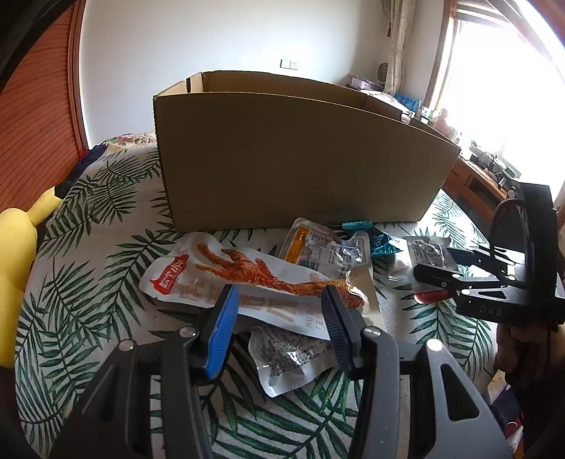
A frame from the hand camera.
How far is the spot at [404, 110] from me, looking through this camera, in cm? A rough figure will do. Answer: Looks like 135 centimetres.
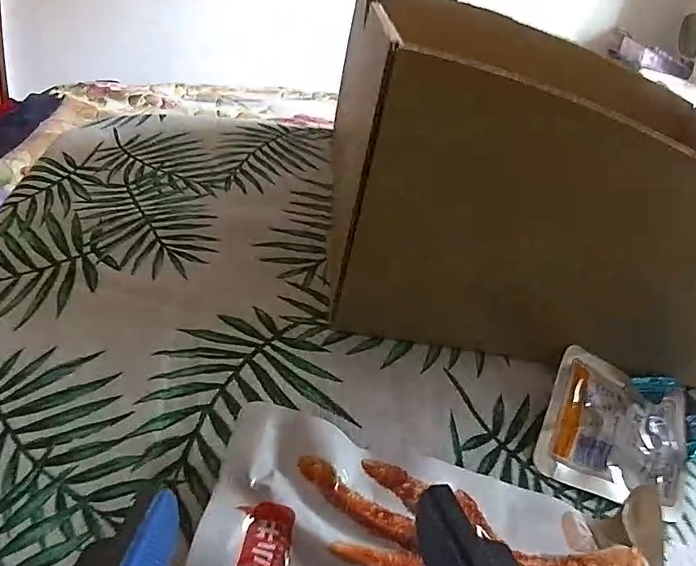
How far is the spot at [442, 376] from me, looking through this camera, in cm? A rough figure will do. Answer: Looks like 21 centimetres.
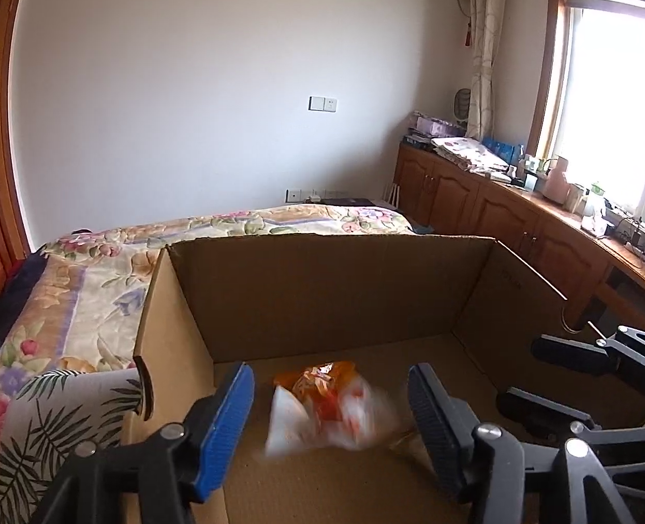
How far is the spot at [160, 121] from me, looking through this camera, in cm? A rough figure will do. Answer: Looks like 144 centimetres.
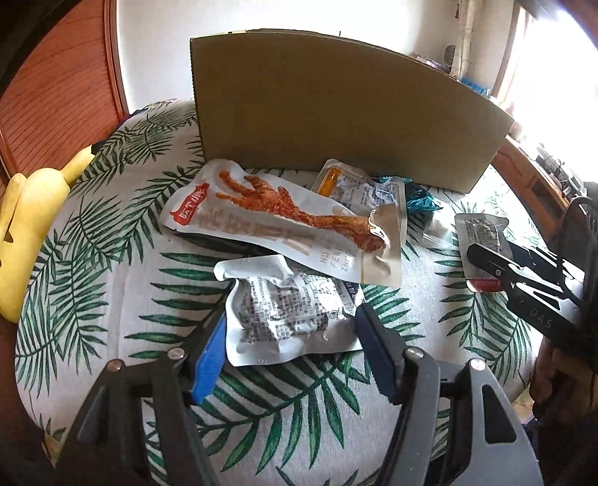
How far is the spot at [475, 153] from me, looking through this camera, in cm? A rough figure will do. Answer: Looks like 17 centimetres.
